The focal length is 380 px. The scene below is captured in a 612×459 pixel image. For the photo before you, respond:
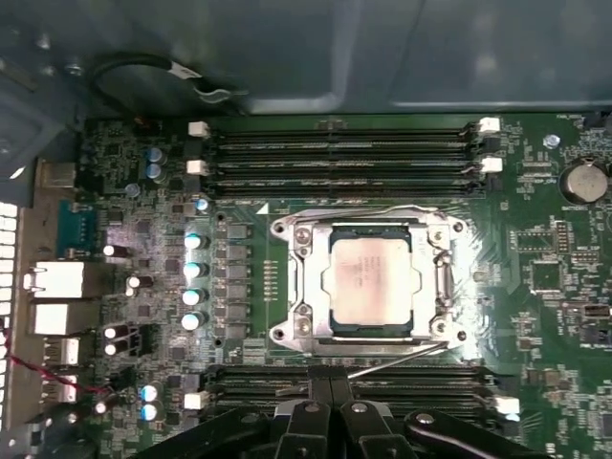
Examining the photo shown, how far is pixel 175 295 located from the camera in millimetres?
202

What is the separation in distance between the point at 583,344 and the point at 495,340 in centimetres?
4.5

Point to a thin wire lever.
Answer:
(397, 359)

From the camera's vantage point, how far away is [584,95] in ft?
0.626

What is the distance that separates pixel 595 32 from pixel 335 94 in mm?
107

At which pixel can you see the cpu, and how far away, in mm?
(371, 279), 191 mm

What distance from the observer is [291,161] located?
20.6 centimetres

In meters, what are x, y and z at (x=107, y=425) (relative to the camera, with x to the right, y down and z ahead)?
(-0.103, 0.100, 0.196)

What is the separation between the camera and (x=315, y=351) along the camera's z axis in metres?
0.195

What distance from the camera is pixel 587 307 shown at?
193mm

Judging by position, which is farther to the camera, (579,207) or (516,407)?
(579,207)

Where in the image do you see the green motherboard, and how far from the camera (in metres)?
[535,288], 0.196 metres

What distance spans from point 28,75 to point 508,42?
0.605 feet

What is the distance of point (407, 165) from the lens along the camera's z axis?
0.202m

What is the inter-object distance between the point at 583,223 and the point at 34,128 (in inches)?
10.34

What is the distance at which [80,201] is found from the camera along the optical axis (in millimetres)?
207

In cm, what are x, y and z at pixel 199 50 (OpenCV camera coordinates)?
(-4.3, -7.6, 15.6)

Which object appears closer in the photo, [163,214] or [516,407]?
[516,407]

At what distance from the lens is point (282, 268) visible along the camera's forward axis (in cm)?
20.1
